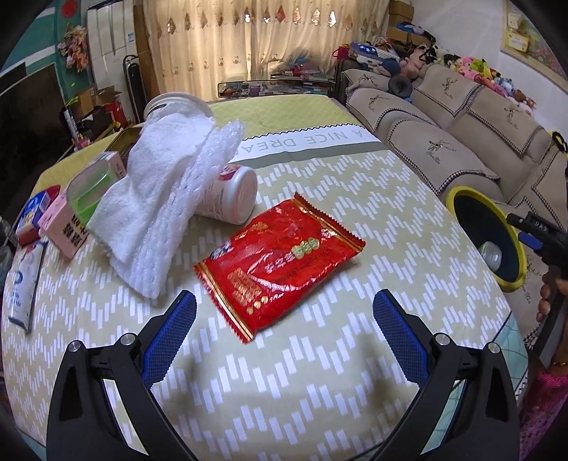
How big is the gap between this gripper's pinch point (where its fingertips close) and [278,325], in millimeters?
28

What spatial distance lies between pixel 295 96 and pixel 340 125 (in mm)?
110

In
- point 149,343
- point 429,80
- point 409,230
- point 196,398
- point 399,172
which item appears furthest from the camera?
point 429,80

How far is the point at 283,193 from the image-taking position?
0.22m

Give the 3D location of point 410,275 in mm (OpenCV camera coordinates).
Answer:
(111, 36, 164)

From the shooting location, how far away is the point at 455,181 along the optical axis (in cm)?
76.8

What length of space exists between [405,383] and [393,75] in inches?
94.05

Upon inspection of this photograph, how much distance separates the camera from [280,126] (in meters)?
0.31

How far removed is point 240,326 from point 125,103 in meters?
2.50

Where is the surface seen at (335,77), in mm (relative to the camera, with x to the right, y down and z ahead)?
(609, -1784, 1970)

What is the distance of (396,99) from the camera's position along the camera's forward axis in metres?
1.37

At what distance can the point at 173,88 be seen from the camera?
6.446 ft

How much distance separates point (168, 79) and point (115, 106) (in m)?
0.83

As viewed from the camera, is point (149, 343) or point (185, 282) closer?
point (149, 343)

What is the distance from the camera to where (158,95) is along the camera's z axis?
1922 mm

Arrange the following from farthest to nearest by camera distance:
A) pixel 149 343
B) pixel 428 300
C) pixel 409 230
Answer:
pixel 409 230, pixel 428 300, pixel 149 343

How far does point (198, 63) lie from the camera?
184.3 centimetres

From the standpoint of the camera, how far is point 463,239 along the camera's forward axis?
19.1cm

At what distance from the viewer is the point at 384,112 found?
4.093 feet

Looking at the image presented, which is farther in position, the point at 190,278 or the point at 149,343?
the point at 190,278

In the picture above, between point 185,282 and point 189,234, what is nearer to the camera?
point 185,282

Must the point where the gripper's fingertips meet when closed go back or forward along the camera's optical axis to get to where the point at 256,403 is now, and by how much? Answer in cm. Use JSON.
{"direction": "back", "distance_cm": 2.6}

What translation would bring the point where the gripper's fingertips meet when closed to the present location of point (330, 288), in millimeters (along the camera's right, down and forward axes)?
(36, 6, 26)

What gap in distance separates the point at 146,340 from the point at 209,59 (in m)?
2.85

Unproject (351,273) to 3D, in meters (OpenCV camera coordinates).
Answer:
(0.055, 0.031, 0.165)

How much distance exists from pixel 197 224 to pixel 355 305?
0.15m

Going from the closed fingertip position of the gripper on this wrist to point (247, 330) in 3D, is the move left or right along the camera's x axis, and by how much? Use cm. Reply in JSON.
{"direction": "left", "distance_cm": 2.1}
